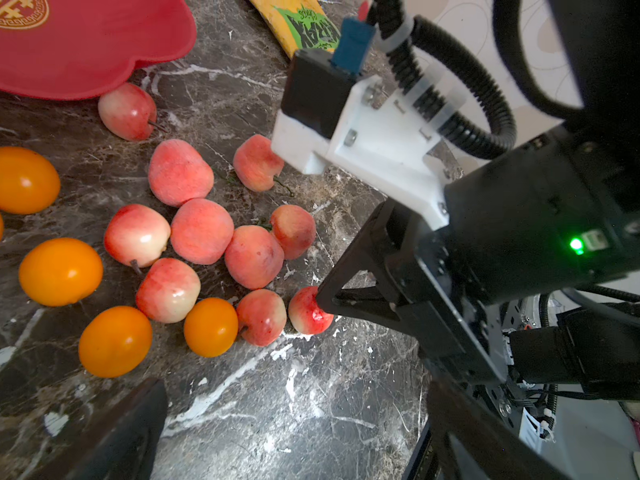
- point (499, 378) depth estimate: 4.3 in
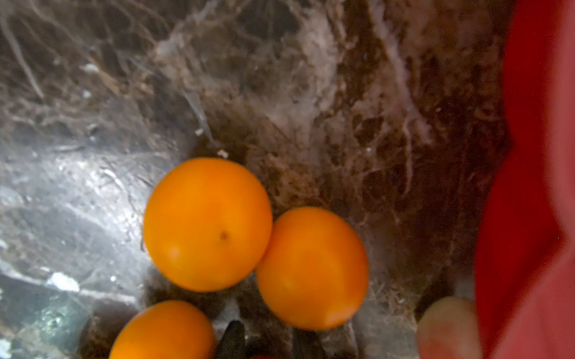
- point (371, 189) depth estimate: 3.7 in
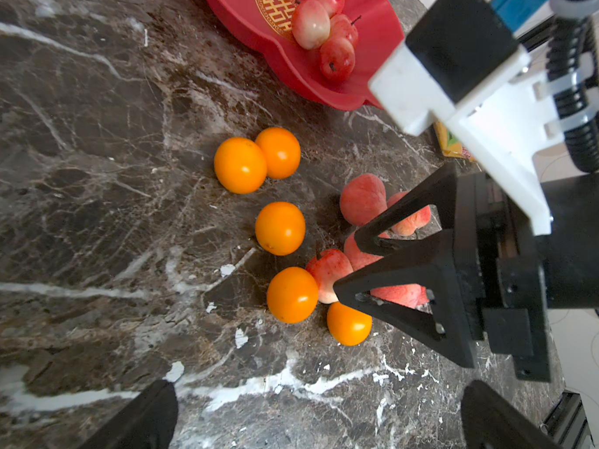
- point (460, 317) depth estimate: 4.9 in
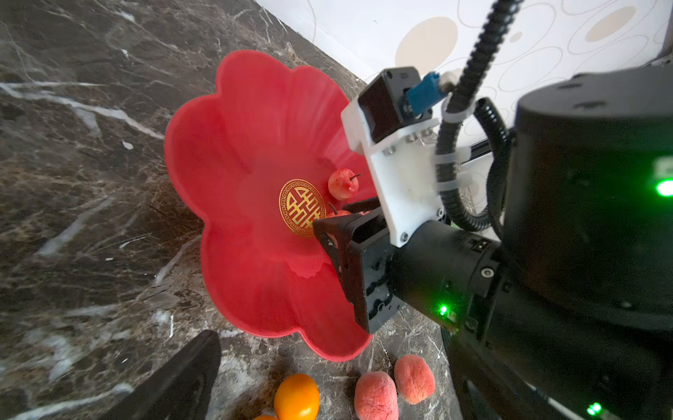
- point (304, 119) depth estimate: 10.2 in
